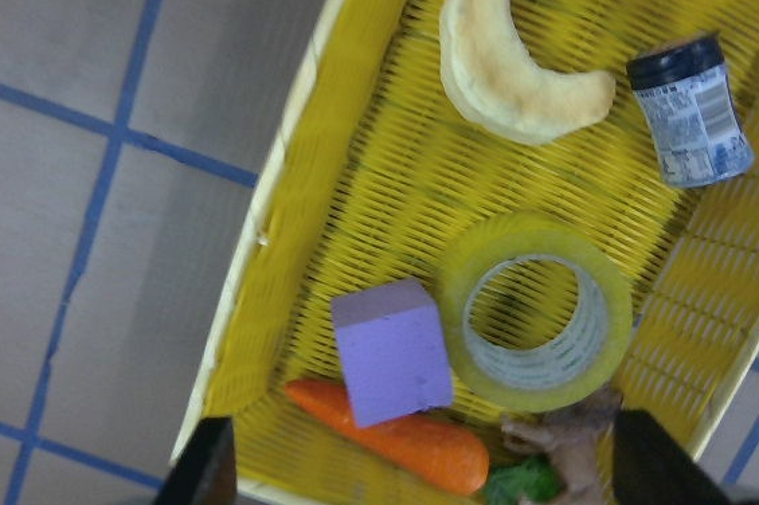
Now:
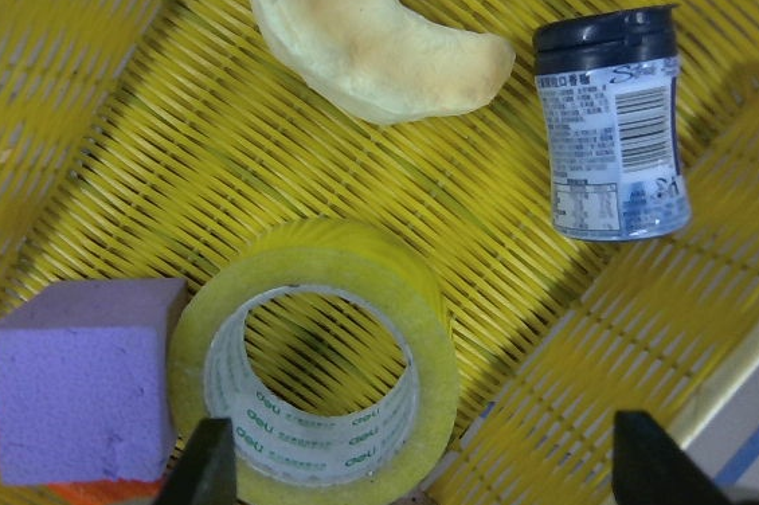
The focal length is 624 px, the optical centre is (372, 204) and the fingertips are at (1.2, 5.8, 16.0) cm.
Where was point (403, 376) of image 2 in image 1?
[578, 308]
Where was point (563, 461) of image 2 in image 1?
[704, 335]
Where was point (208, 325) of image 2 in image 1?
[462, 297]
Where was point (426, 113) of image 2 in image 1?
[569, 131]
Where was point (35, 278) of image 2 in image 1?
[314, 301]
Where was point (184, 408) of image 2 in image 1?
[454, 355]
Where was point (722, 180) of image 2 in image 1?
out of view
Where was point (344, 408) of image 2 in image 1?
[537, 342]
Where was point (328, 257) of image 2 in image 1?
[531, 235]
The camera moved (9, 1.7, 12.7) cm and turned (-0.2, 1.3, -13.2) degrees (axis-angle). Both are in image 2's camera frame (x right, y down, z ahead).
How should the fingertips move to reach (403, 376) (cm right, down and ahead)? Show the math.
In image 1: (578, 308)
Lens distortion: small
Corrected for the turn = (578, 308) rotated by (0.2, -1.3, 13.2) degrees = (534, 347)
Shift in x = 534 - 403 = 131 px
Pixels from centre = 534 - 372 = 162 px
Depth = (focal length * move right - pixels from centre * move ahead) / shift = (624 * 9 - 162 * 12.7) / 131 = (5616 - 2057.4) / 131 = 3558.6 / 131 = 27.2 cm
Right of the camera = (x - centre x) * depth / focal length = (403 - 372) * 27.2 / 624 = 1.4 cm
Down from the camera = (y - centre y) * depth / focal length = (376 - 204) * 27.2 / 624 = 7.5 cm
Offset = (right, down, depth) - fingertips = (1.4, 7.5, 27.2) - (1.2, 5.8, 16.0) = (0.2, 1.7, 11.2) cm
Would closing now pinch that exact spot? no
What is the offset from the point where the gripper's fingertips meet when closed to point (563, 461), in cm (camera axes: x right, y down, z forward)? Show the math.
In image 1: (704, 335)
Lens distortion: small
Corrected for the turn = (704, 335) rotated by (0.2, -1.3, 13.2) degrees = (648, 401)
Shift in x = 648 - 563 = 85 px
Pixels from centre = 648 - 372 = 276 px
Depth = (focal length * move right - pixels from centre * move ahead) / shift = (624 * 9 - 276 * 12.7) / 85 = (5616 - 3505.2) / 85 = 2110.8 / 85 = 24.8 cm
Right of the camera = (x - centre x) * depth / focal length = (563 - 372) * 24.8 / 624 = 7.6 cm
Down from the camera = (y - centre y) * depth / focal length = (461 - 204) * 24.8 / 624 = 10.2 cm
Offset = (right, down, depth) - fingertips = (7.6, 10.2, 24.8) - (1.2, 5.8, 16.0) = (6.4, 4.4, 8.8) cm
Would closing now pinch that exact spot? no
